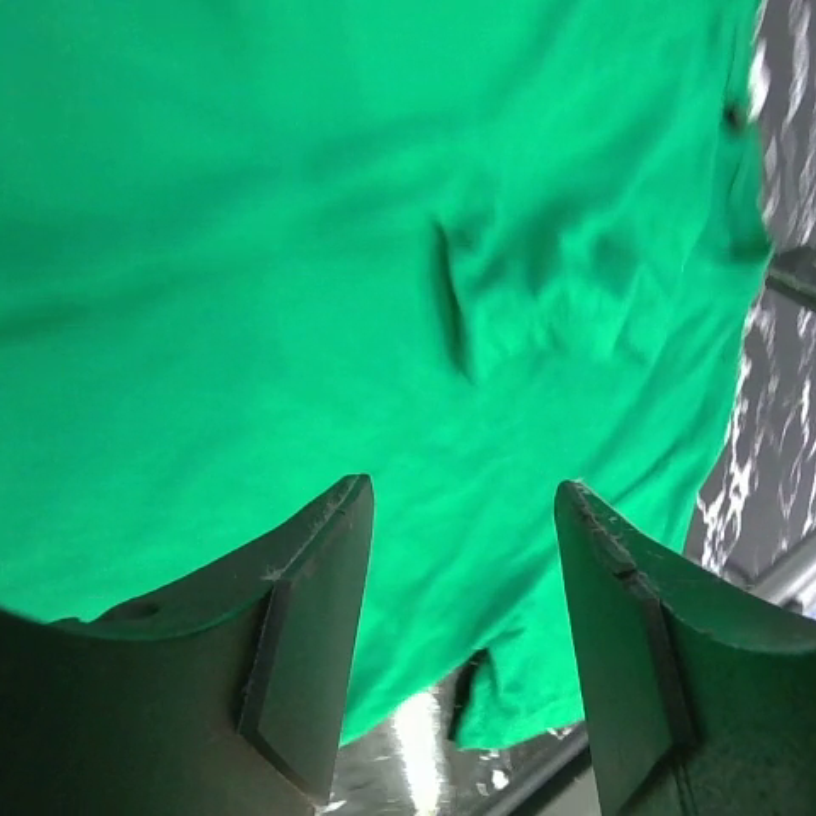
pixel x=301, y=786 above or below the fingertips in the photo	below
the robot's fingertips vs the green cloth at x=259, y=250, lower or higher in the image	lower
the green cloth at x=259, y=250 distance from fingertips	4 inches
